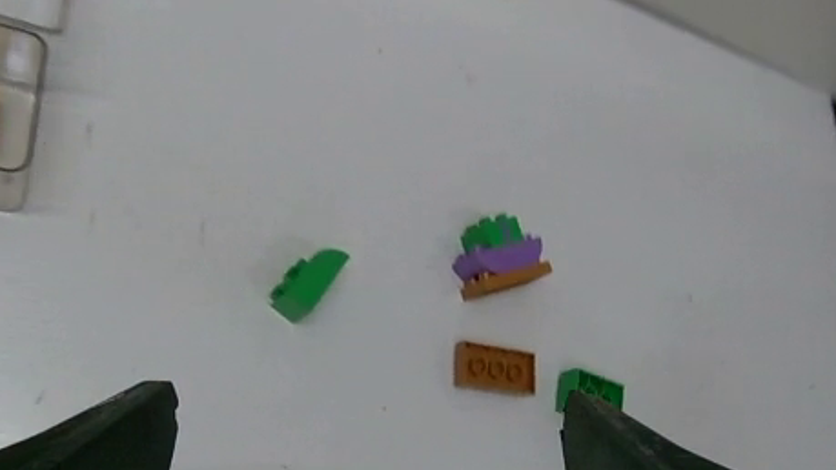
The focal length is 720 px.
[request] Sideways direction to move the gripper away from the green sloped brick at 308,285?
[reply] right
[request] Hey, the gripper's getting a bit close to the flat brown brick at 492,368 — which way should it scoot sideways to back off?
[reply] left
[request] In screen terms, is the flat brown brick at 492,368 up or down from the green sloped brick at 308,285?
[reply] down
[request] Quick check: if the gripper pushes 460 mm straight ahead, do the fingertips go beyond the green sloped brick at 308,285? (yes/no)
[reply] Yes.
